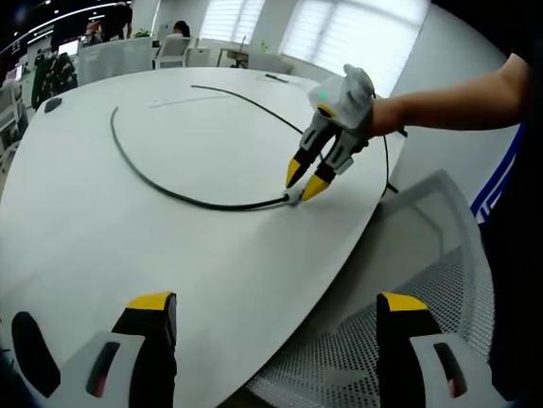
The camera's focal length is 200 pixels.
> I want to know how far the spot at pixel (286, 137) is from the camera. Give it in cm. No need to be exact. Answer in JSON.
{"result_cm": 48}
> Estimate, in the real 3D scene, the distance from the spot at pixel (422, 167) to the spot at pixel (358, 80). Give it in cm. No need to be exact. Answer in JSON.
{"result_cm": 240}
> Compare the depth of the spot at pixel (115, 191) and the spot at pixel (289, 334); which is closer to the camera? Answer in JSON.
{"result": "spot at pixel (289, 334)"}
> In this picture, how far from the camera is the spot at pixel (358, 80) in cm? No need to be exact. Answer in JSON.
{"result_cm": 18}
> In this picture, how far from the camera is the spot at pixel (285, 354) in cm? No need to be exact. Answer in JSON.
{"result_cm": 16}
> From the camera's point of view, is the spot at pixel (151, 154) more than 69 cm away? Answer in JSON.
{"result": false}
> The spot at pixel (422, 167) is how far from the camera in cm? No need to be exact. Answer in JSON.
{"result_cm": 185}
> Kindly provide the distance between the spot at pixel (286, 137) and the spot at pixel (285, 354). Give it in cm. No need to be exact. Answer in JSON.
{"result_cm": 46}
